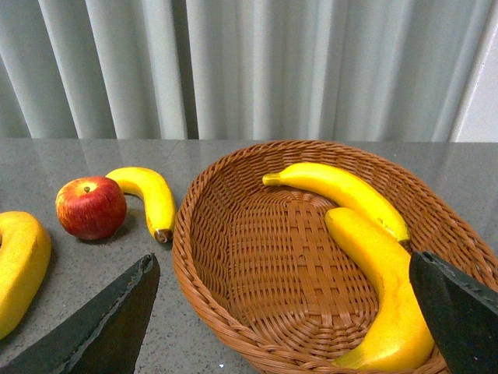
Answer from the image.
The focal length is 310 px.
The separation between the fingertips and the banana basket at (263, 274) measures twenty centimetres.
Distance from the fingertips to the apple: twenty-nine centimetres.
